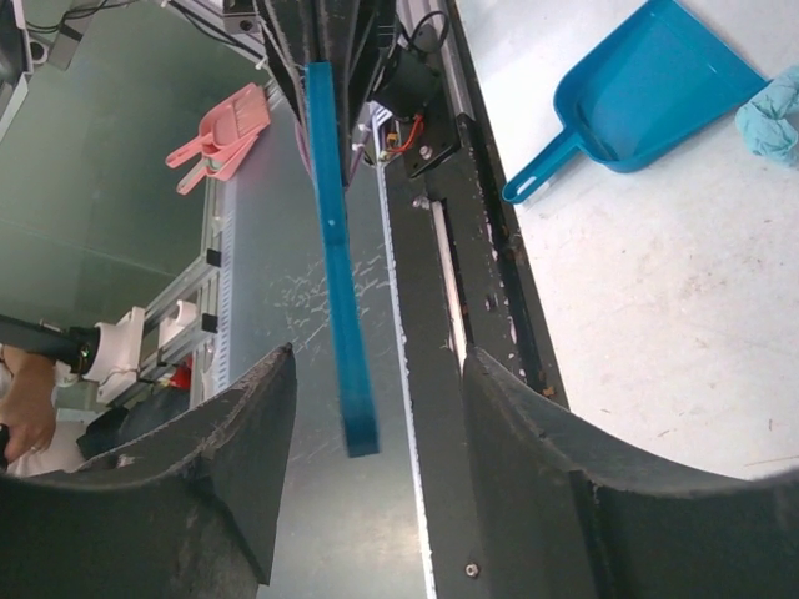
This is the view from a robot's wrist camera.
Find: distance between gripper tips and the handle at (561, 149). About 349 mm from the handle at (561, 149).
